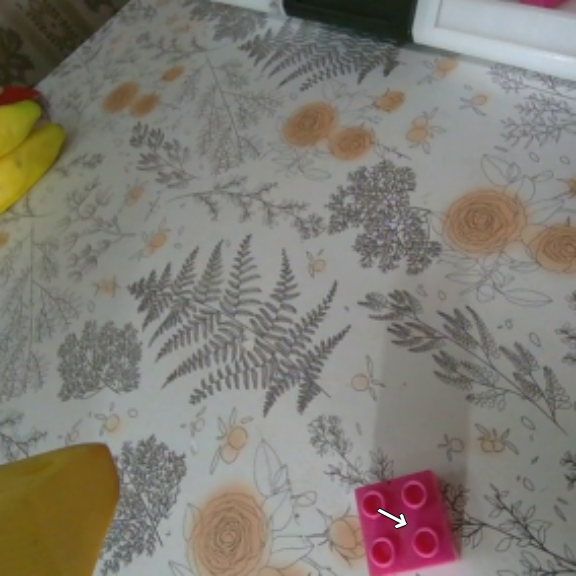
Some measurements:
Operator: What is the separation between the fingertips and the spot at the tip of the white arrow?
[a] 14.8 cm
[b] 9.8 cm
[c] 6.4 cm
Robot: b
